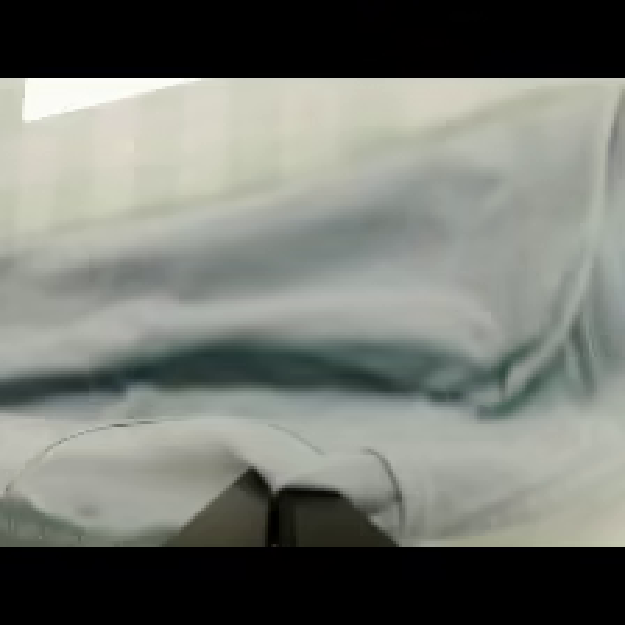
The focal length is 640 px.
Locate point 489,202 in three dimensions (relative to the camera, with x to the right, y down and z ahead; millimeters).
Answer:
(122, -81, 358)

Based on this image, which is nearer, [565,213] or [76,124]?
[565,213]

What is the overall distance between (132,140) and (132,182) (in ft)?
0.111

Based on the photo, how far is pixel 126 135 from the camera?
0.482m

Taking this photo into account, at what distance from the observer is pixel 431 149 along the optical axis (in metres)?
0.370

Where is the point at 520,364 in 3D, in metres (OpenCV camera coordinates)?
(0.132, 0.009, 0.339)

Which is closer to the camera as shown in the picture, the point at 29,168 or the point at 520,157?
the point at 520,157

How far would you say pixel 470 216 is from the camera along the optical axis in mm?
361

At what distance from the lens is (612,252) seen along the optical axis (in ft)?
1.067

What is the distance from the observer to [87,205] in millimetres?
486

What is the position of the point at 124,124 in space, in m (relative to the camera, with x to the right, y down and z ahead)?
(-0.111, -0.169, 0.484)

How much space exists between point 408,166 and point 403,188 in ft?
0.045

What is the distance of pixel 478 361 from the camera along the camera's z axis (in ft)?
1.129

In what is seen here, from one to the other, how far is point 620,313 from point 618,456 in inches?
2.78

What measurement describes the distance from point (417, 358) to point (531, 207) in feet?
0.336

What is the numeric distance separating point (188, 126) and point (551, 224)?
0.253m

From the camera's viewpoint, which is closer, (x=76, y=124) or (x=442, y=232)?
(x=442, y=232)

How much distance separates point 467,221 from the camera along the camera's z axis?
361 mm

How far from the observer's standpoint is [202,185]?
0.440m

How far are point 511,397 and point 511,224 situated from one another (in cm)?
9.5

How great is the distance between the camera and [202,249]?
1.324 ft
